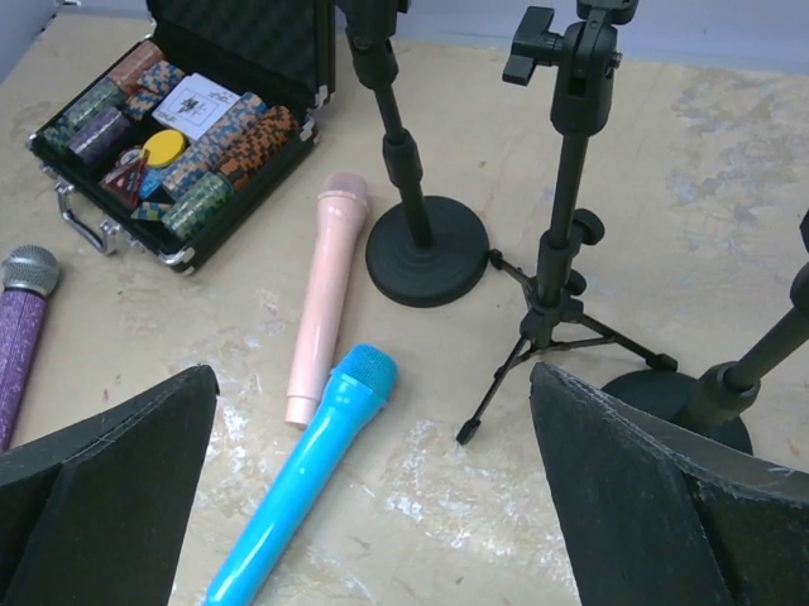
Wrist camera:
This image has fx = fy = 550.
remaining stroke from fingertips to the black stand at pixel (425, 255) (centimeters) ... 27.9
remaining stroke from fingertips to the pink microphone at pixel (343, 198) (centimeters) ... 32.5
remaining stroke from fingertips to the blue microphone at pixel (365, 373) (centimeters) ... 16.6
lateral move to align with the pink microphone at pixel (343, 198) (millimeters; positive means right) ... -25
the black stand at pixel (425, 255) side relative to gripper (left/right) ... right
